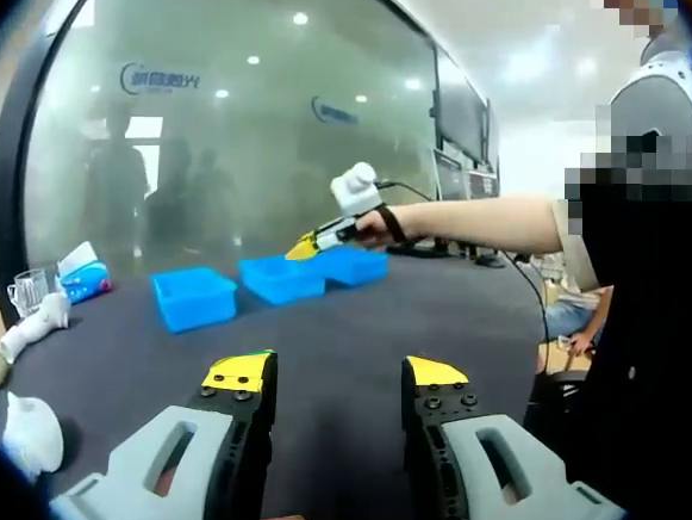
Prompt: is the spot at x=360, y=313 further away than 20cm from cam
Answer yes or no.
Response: yes

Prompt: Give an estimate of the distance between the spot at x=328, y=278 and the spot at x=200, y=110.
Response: 56.2cm

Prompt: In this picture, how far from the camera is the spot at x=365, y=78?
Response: 90.3cm

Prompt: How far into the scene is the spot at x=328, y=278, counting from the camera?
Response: 57.9cm

